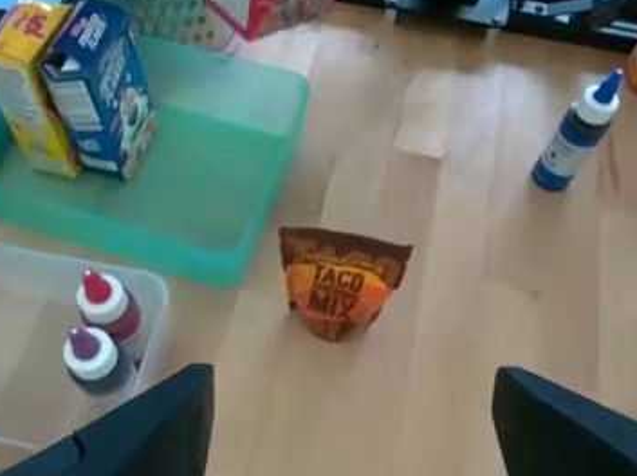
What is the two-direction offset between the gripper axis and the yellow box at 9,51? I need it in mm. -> Left: 210mm, up: 73mm
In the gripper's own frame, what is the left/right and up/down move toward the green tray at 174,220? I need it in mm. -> Left: 115mm, down: 58mm
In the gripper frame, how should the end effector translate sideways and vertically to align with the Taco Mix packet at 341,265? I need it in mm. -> Right: 16mm, down: 56mm
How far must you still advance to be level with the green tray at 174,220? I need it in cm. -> About 38.1cm
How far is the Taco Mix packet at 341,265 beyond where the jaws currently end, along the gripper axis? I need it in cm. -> About 25.2cm
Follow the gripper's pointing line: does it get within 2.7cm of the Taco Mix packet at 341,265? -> No
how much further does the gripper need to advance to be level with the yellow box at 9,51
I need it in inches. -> About 13.2in
